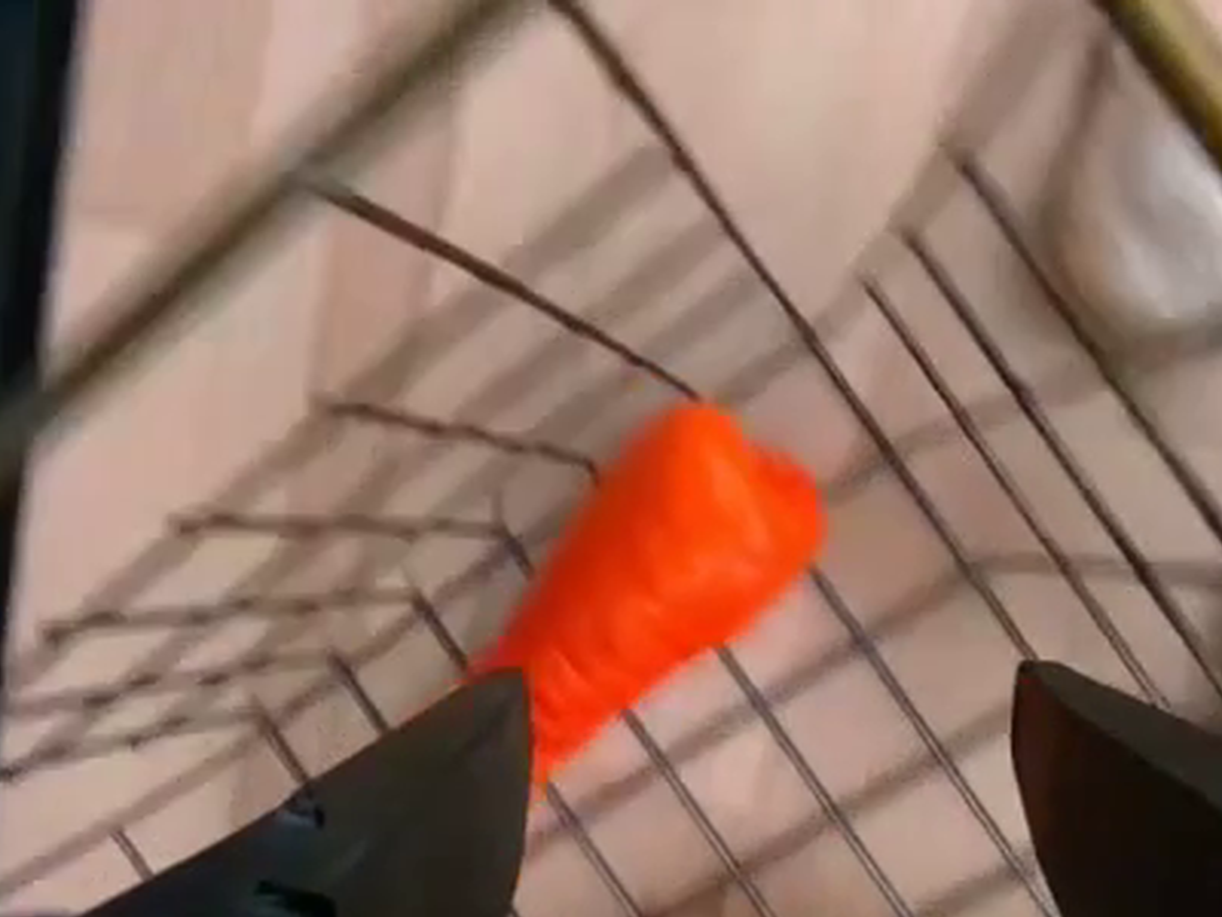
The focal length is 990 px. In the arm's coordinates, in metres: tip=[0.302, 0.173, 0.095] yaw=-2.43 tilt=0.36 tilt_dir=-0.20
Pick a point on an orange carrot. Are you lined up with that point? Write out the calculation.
Orange carrot: at (655, 582)
Going straight down, the gripper lands at: (831, 607)
Offset right in the image ≈ -0.027 m
Offset up in the image ≈ 0.009 m
Image right, in the arm's axes = (cos(yaw), sin(yaw)) = (cos(-2.43), sin(-2.43)) = (-0.757, -0.653)
Image up, in the arm's axes = (-sin(yaw), cos(yaw)) = (0.653, -0.757)
Move = offset right × image right + offset up × image up = -0.027 × (-0.757, -0.653) + 0.009 × (0.653, -0.757) = (0.026, 0.011) m
Target = tip + move = (0.302, 0.173) + (0.026, 0.011) = (0.328, 0.184) m
Length of the move = √(0.026² + 0.011²) = 0.028 m
Lined up (within 0.02 m)? 0.028 ≥ 0.02, so no
